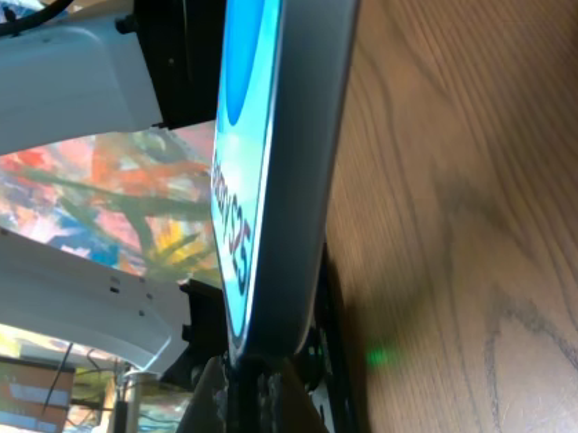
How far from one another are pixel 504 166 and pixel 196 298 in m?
0.25

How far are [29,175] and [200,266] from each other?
55.5cm

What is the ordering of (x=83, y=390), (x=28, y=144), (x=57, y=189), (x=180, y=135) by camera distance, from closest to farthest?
(x=28, y=144) < (x=180, y=135) < (x=57, y=189) < (x=83, y=390)

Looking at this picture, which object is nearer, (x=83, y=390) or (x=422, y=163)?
(x=422, y=163)

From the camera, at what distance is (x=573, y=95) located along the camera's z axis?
0.28 meters

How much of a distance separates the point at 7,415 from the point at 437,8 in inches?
90.67

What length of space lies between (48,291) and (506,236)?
1.002 ft

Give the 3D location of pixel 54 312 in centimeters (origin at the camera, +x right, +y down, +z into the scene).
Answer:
(-16.5, 6.8, 29.6)

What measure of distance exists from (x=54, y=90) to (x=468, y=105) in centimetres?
28.6

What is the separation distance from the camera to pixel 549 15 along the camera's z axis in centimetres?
30.2

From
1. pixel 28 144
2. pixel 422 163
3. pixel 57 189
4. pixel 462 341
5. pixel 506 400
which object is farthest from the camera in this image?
pixel 57 189

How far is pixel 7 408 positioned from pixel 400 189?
206.6 cm

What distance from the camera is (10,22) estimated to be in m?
0.20

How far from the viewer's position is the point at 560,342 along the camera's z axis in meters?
0.26

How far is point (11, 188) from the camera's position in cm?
99.4

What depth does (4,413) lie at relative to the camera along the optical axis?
1819 mm

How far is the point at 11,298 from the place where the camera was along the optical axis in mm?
279

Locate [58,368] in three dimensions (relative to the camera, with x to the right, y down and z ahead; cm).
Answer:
(-72.2, 48.0, 131.7)

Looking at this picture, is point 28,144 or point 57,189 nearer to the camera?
point 28,144

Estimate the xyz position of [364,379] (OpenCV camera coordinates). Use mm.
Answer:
(65, 143, 399)

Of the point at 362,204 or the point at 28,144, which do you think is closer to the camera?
the point at 28,144

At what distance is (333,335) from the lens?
43.2 centimetres

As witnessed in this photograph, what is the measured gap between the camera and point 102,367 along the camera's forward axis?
5.454 ft
